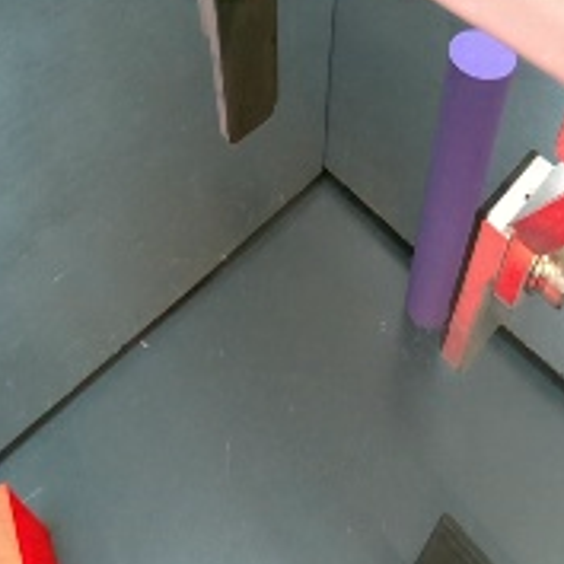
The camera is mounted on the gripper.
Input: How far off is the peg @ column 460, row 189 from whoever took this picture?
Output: 26.9 centimetres.
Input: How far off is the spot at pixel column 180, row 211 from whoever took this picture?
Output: 35.8 centimetres.
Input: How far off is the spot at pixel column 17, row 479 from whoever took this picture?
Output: 30.7 centimetres.
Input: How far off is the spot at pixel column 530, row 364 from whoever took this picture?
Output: 32.5 centimetres.
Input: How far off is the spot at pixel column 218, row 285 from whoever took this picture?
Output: 37.3 centimetres.
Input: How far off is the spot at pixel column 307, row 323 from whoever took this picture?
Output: 35.2 centimetres.
